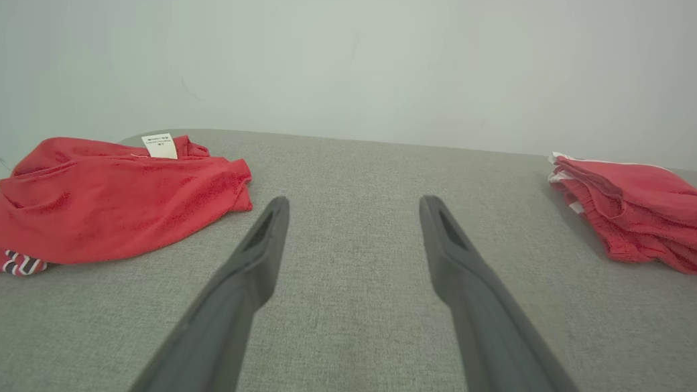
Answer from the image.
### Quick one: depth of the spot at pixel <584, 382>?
The depth is 0.20 metres.

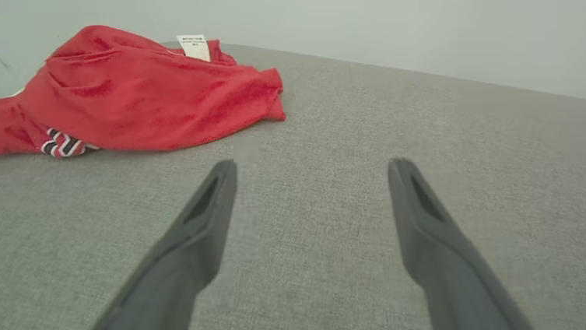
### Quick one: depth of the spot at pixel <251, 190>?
The depth is 0.26 metres.

